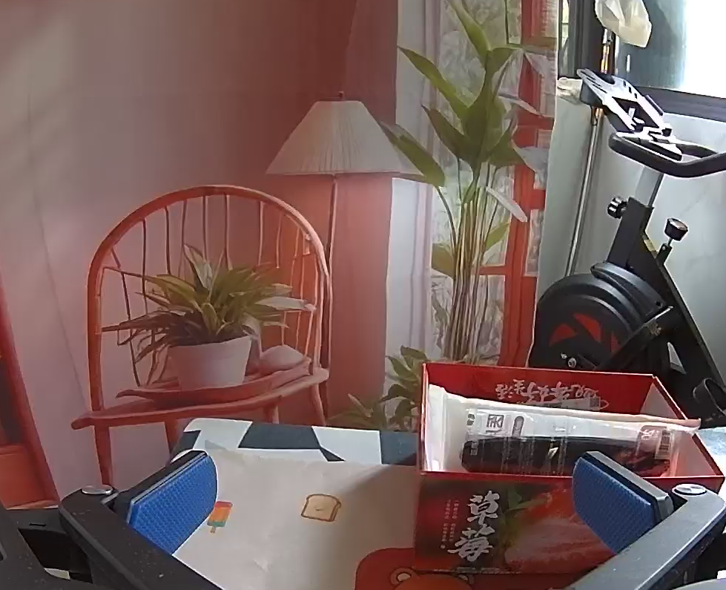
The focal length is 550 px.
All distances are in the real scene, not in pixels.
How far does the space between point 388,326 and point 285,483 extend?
45.8cm

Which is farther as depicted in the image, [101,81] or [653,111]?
[653,111]

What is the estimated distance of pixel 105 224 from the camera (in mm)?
750

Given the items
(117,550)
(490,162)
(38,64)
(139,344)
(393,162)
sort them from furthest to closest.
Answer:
(490,162)
(393,162)
(139,344)
(38,64)
(117,550)

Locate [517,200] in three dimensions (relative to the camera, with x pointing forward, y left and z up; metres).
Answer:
(1.100, -0.316, 0.197)

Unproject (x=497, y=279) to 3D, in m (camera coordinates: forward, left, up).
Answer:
(1.135, -0.279, 0.034)

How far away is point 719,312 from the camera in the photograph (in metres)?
1.288

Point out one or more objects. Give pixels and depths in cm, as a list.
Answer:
- patterned cloth (285, 522): 57.7 cm
- soft plastic-wrapped package (559, 444): 48.2 cm
- exercise bike (663, 307): 117.5 cm
- red bear mat (448, 589): 48.6 cm
- red strawberry-print box (522, 522): 47.2 cm

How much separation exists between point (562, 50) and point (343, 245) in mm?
1249

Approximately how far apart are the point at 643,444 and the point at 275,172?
0.650 m

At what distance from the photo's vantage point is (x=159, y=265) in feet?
2.653

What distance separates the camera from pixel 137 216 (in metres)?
0.771

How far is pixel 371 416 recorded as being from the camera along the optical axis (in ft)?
3.581

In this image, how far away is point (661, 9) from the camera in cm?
144.5

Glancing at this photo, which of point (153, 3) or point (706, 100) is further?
point (706, 100)

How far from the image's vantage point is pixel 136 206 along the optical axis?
765 millimetres

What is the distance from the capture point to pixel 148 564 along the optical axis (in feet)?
0.234

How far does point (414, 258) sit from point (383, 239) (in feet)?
0.258
